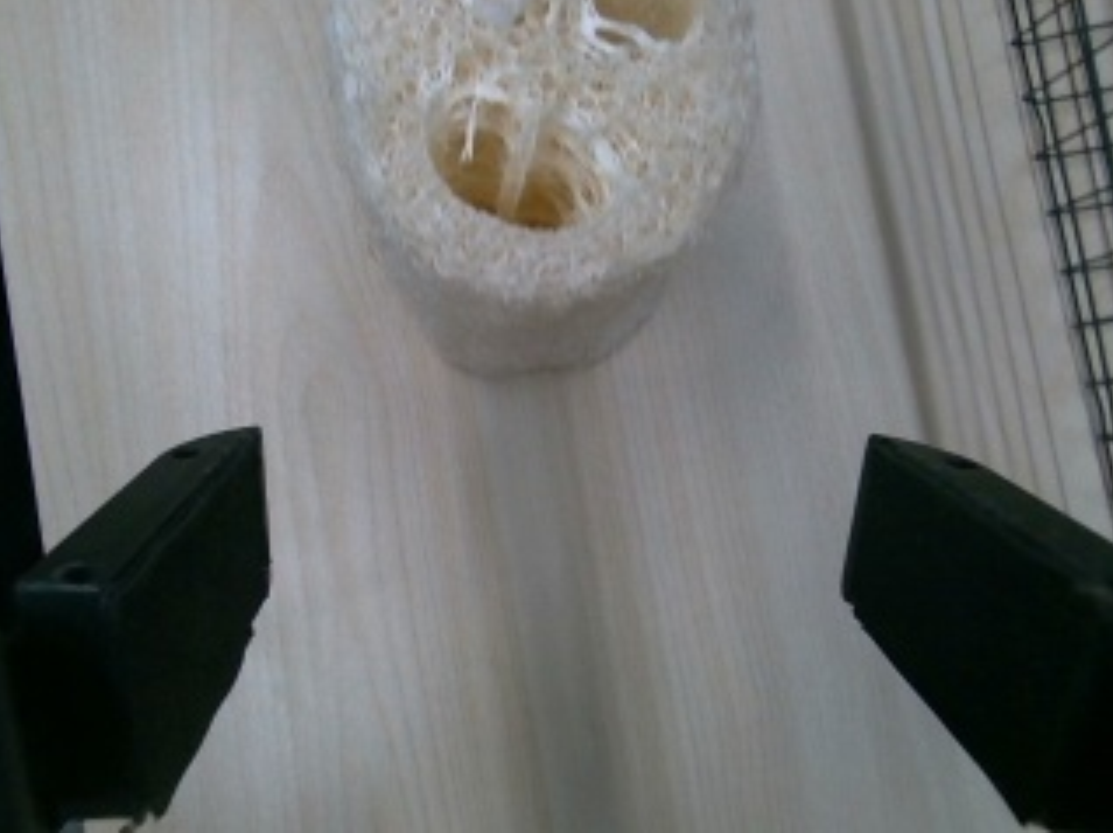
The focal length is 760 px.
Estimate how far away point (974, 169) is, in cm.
17.4
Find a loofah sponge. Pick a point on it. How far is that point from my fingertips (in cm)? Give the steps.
Where the fingertips would meet: pixel (542, 457), depth ≈ 11.2 cm
Loofah sponge: pixel (551, 106), depth ≈ 10.1 cm
Forward = object depth − fingertip depth = 10.1 − 11.2 = -1.1 cm
Right of the fingertips ≈ 0.0 cm
Down from the fingertips ≈ -4.7 cm
Total distance = √(forward² + right² + down²) = √((-1.1)² + 0.0² + (-4.7)²) = 4.8 cm
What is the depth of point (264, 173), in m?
0.180
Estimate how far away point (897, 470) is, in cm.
8.7
